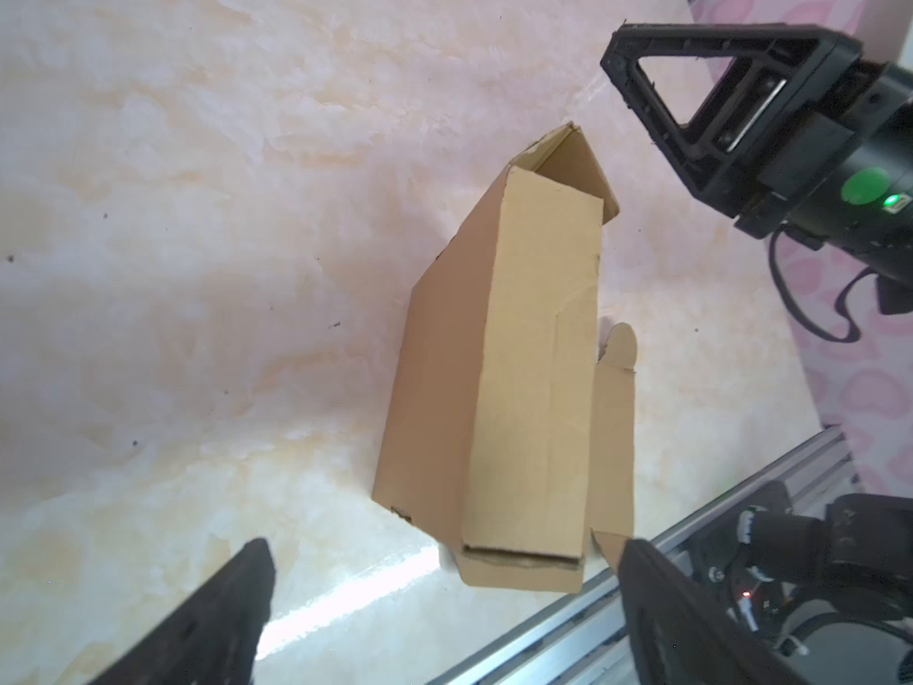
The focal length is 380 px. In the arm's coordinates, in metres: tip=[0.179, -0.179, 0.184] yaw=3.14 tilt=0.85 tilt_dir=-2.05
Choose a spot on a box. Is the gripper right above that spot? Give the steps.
Box: pixel (487, 472)
Where the gripper would land: (319, 493)
Gap right in the picture ≈ 0.030 m
Gap up in the picture ≈ 0.017 m
Picture right, in the arm's axes = (cos(yaw), sin(yaw)) = (cos(3.14), sin(3.14)) = (-1.000, 0.002)
Picture up, in the arm's axes = (-sin(yaw), cos(yaw)) = (-0.002, -1.000)
Move = gap right * picture right + gap up * picture up = 0.030 * (-1.000, 0.002) + 0.017 * (-0.002, -1.000) = (-0.030, -0.017) m
New position = tip + move = (0.179, -0.179) + (-0.030, -0.017) = (0.149, -0.196) m
Distance to move = sqrt((-0.030)^2 + (-0.017)^2) = 0.034 m
Lined up (within 0.02 m)? 0.034 >= 0.02, so no
